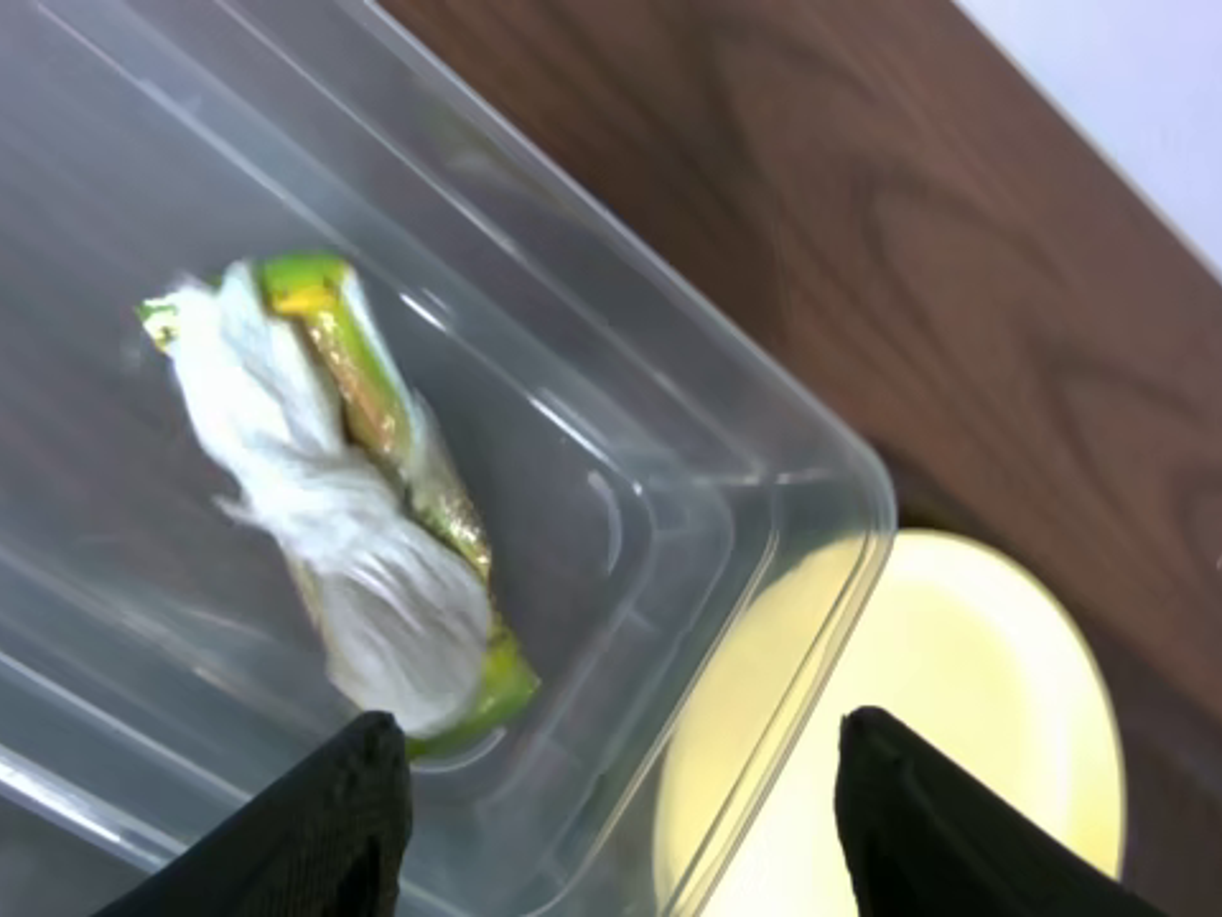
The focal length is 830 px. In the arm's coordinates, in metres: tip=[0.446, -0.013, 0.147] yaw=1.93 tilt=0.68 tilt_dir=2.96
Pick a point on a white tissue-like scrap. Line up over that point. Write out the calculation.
White tissue-like scrap: pixel (400, 602)
Spot straight below the gripper: (424, 646)
Gap right in the picture ≈ -0.007 m
Gap up in the picture ≈ 0.011 m
Picture right, in the arm's axes = (cos(yaw), sin(yaw)) = (cos(1.93), sin(1.93)) = (-0.352, 0.936)
Picture up, in the arm's axes = (-sin(yaw), cos(yaw)) = (-0.936, -0.352)
Move = gap right * picture right + gap up * picture up = -0.007 * (-0.352, 0.936) + 0.011 * (-0.936, -0.352) = (-0.008, -0.010) m
Goal = tip + move = (0.446, -0.013) + (-0.008, -0.010) = (0.438, -0.023) m
Distance to move = sqrt((-0.008)^2 + (-0.010)^2) = 0.013 m
Lined up before moving (within 0.02 m)? 0.013 < 0.02, so yes
